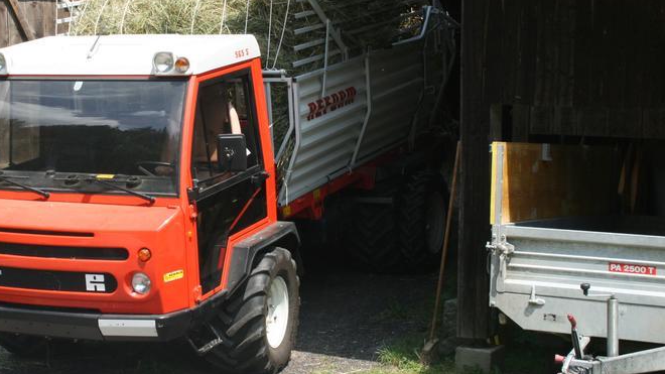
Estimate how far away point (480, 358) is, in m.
8.438
